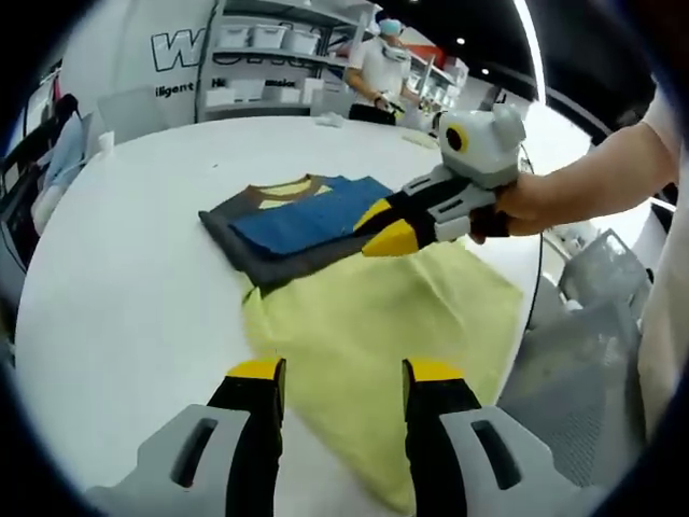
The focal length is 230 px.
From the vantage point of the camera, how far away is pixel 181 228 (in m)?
0.240

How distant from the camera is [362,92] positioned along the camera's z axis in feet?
3.908

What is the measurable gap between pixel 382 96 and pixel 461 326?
4.794 ft

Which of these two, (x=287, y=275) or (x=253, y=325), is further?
(x=287, y=275)

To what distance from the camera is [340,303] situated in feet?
0.720

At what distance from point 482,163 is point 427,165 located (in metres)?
0.664

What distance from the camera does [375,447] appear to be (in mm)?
126

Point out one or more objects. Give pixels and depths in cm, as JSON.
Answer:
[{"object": "yellow template", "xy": [393, 334], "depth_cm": 20.6}]

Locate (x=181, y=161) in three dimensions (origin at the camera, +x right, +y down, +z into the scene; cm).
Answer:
(-38.8, -22.4, 38.8)

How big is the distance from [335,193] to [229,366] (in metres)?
0.312

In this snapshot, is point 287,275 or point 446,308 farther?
point 446,308

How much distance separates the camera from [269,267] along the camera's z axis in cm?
21.8

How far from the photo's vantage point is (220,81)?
156.7cm

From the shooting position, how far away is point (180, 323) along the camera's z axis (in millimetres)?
157

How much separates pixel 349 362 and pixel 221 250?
183mm

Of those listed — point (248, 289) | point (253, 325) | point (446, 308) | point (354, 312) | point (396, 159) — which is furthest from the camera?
point (396, 159)

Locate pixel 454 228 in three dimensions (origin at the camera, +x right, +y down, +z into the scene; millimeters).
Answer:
(91, -25, 181)

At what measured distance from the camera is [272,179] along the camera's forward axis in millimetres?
385
